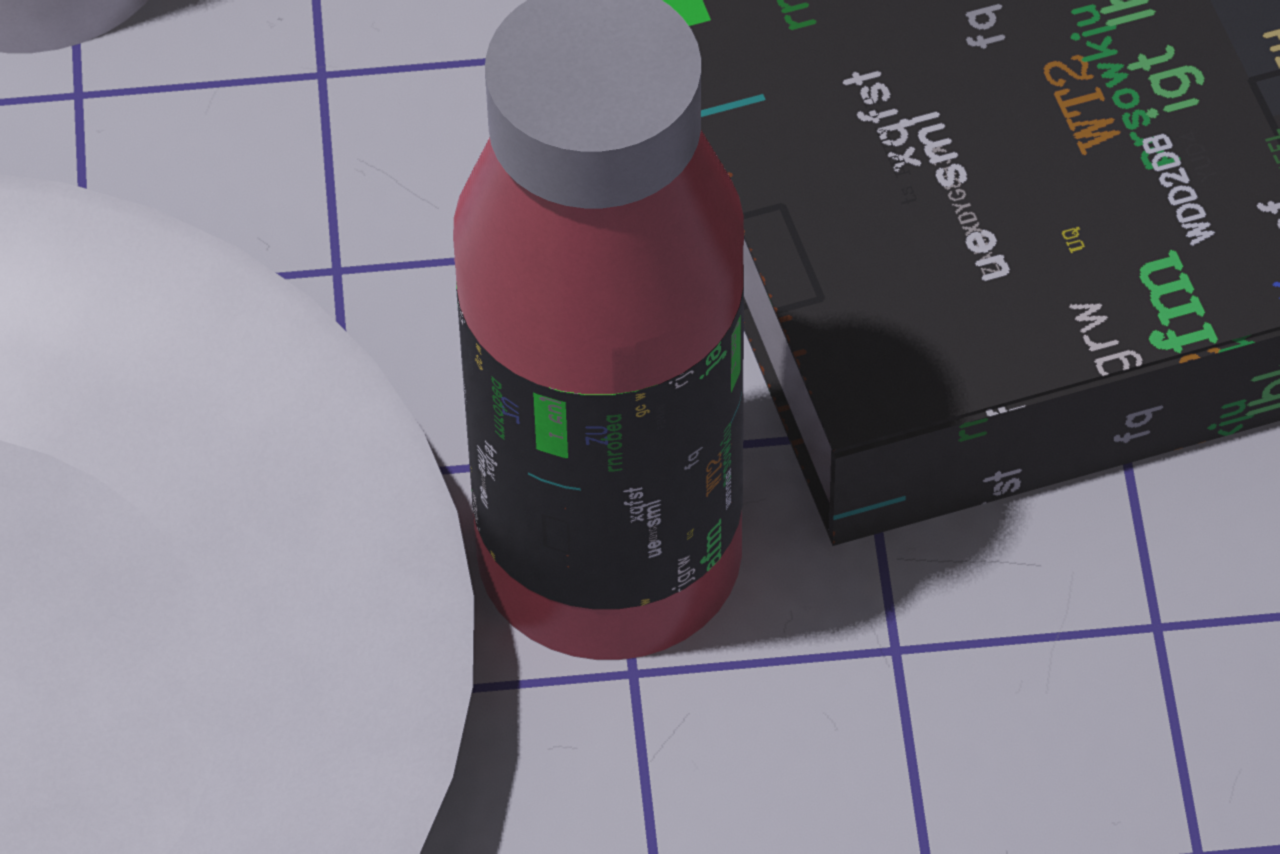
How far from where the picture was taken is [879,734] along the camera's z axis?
2.558 ft

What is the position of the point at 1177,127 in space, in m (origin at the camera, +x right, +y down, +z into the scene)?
(0.087, -0.048, 0.813)

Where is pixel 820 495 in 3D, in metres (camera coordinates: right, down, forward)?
(0.029, 0.011, 0.803)

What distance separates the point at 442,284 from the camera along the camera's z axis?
0.829 metres

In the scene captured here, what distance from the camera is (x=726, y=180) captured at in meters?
0.725

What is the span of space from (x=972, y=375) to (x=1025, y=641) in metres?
0.043

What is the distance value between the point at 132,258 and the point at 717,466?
11.2 centimetres

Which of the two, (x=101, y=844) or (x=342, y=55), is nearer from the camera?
(x=101, y=844)

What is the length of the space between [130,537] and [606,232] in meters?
0.127

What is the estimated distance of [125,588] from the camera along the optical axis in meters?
0.792

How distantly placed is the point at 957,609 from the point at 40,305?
0.155 metres

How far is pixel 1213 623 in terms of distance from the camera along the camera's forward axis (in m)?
0.790

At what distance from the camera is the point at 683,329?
0.721m

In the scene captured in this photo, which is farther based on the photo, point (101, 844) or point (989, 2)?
point (989, 2)

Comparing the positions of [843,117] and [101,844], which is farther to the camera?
[843,117]

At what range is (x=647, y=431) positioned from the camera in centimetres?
73.7

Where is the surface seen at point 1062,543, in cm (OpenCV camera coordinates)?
(6.7, 1.8, 79.9)

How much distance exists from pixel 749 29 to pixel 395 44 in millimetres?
68

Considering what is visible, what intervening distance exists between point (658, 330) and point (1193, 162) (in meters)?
0.129

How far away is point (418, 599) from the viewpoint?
2.534 ft

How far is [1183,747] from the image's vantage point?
0.778 meters
